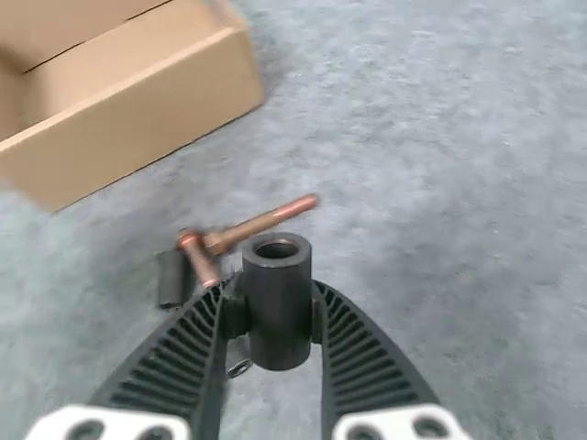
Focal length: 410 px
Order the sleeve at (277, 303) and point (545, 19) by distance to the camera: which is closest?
The sleeve at (277, 303) is closest.
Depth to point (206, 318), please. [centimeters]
I'd estimate 10.8 centimeters.
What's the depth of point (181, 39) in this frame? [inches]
The depth is 14.7 inches.
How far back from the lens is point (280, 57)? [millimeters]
About 345 millimeters.
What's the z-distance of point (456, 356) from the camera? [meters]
About 0.215 meters.
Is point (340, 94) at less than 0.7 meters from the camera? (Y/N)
Y
